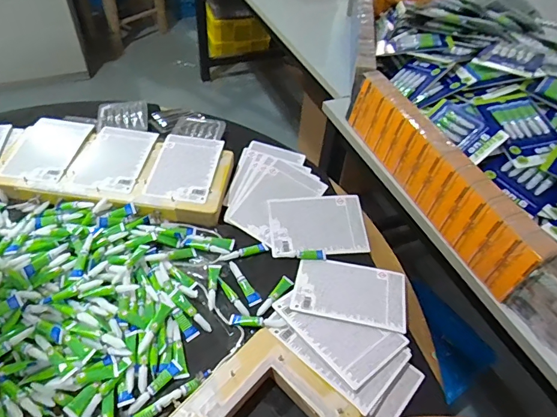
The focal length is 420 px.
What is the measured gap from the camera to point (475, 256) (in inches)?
27.96

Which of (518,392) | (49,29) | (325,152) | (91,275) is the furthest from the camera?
(49,29)

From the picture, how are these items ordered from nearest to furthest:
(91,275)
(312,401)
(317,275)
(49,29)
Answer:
1. (312,401)
2. (91,275)
3. (317,275)
4. (49,29)

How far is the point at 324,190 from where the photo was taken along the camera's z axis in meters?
0.784

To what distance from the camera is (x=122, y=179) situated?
741 mm

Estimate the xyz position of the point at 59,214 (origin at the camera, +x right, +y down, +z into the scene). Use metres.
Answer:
(-0.377, 0.010, 0.703)

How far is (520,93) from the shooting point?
86.2 centimetres

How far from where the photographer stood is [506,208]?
664 millimetres

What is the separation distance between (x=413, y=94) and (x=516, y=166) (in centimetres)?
29.0

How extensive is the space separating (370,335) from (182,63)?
2.444m

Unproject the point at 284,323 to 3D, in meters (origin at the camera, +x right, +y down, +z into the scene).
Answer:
(0.009, 0.170, 0.614)

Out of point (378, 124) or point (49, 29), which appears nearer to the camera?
point (378, 124)

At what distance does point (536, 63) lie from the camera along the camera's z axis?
2.936ft

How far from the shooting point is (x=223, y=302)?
2.086ft

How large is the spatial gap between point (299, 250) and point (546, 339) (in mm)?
384

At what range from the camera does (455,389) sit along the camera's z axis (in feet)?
4.420

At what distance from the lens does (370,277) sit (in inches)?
26.79

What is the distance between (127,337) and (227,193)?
12.40 inches

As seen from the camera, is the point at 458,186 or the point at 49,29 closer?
the point at 458,186

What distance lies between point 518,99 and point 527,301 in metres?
0.423

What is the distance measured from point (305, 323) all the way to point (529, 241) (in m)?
0.348

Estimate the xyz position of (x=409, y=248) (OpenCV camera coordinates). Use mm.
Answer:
(441, 138, 1433)

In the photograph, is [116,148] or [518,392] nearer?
[116,148]
